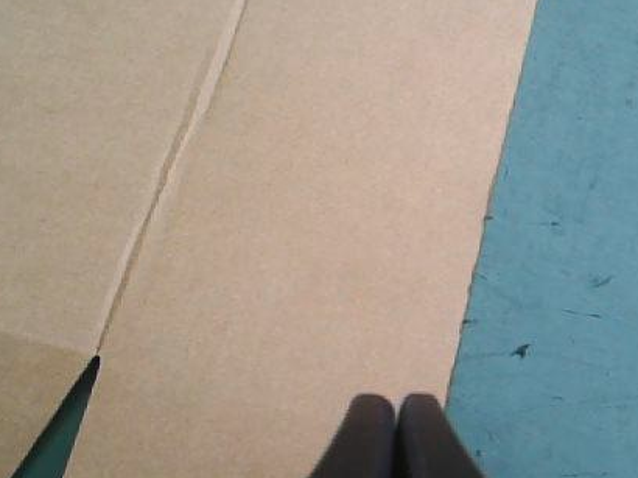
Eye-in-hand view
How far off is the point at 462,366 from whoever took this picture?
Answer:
22.5 cm
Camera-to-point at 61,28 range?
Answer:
27.1 cm
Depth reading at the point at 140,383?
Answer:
23.2 cm
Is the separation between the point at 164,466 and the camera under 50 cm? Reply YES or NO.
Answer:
YES
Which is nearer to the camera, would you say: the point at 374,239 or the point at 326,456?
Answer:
The point at 326,456
